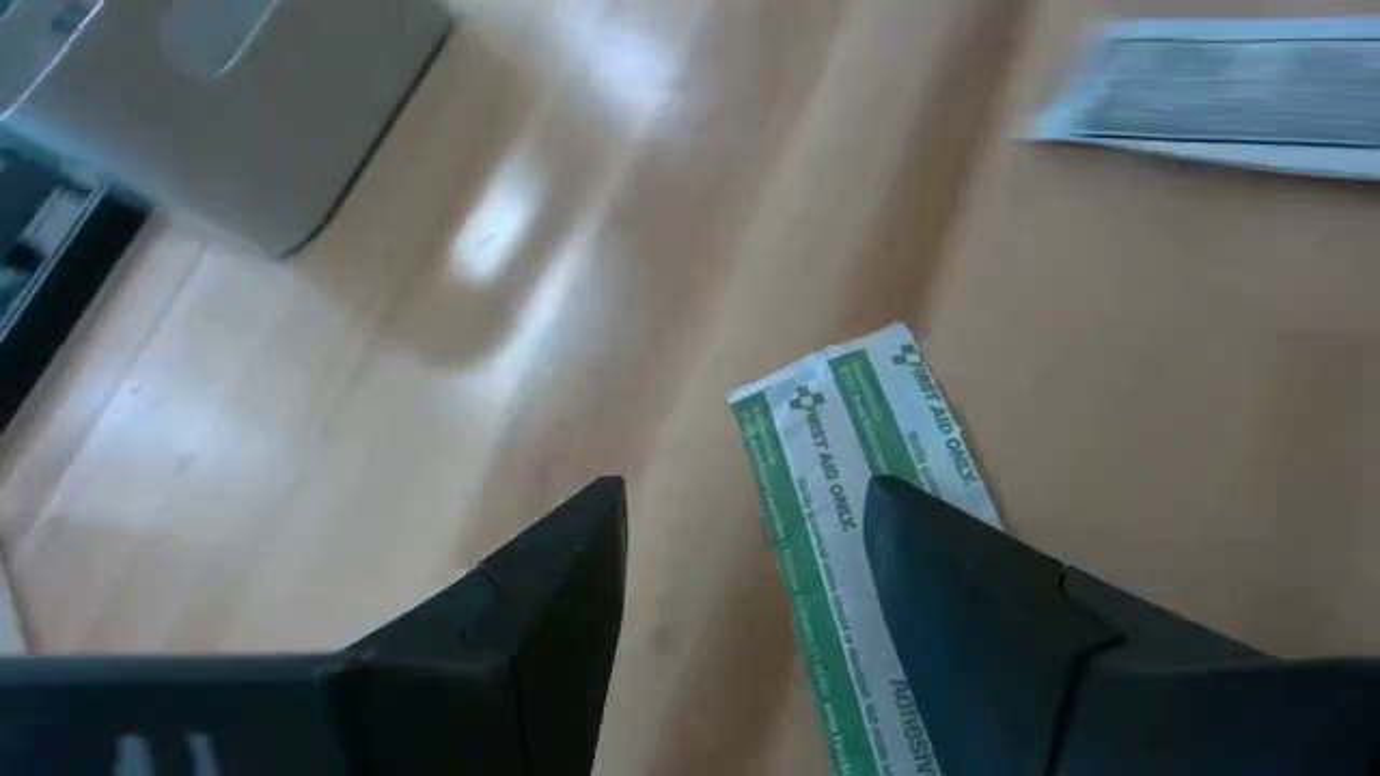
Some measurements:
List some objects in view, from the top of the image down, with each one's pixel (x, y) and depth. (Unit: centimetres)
gray plastic bin: [251, 119]; 21.8 cm
black plastic object: [44, 294]; 33.1 cm
green white bandage packet: [813, 432]; 10.7 cm

